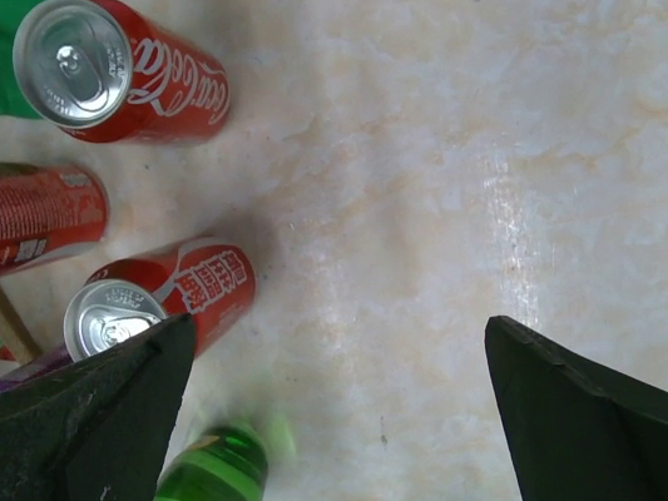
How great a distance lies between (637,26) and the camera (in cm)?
27.8

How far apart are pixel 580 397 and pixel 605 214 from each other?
0.821 ft

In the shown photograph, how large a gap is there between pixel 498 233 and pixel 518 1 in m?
0.139

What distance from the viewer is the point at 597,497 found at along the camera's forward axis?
0.266 feet

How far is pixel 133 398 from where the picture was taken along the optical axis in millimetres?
108

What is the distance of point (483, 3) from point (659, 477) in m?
0.290

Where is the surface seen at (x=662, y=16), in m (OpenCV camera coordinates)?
(0.191, -0.136, 0.276)

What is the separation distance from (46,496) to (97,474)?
0.051 feet

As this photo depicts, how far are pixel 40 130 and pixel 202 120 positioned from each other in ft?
0.465

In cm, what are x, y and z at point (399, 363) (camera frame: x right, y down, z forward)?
(4.4, 7.7, 33.3)

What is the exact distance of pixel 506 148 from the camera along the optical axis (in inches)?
11.80

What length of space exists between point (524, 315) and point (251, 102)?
22.4 cm

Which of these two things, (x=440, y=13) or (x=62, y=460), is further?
(x=440, y=13)

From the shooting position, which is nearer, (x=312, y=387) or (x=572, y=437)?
(x=572, y=437)

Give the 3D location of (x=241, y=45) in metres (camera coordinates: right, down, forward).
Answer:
(-0.059, -0.130, 0.313)

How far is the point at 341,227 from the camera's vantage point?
0.323 metres

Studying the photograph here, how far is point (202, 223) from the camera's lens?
1.103 feet

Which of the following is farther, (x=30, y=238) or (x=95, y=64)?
(x=30, y=238)

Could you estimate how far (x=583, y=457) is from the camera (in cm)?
8.6

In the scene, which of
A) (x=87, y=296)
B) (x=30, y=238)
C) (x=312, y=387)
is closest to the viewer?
(x=87, y=296)

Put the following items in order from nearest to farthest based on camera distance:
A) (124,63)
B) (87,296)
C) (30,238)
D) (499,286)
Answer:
(124,63) < (87,296) < (30,238) < (499,286)

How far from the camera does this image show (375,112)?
308mm

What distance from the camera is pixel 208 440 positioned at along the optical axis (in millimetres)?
335
